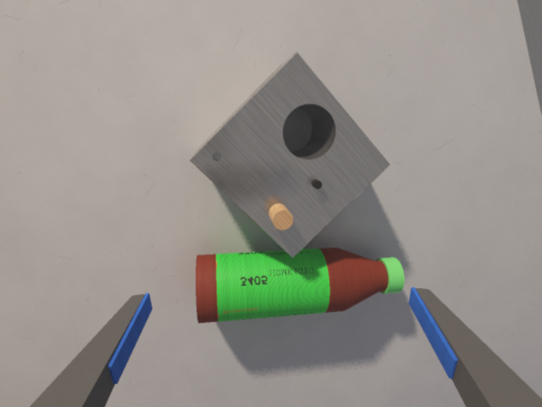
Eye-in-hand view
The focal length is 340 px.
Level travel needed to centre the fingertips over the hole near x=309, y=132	0.068 meters
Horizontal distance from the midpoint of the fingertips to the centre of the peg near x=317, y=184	0.049 meters
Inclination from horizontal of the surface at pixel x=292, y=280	30 degrees
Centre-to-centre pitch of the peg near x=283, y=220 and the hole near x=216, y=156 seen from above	0.056 meters
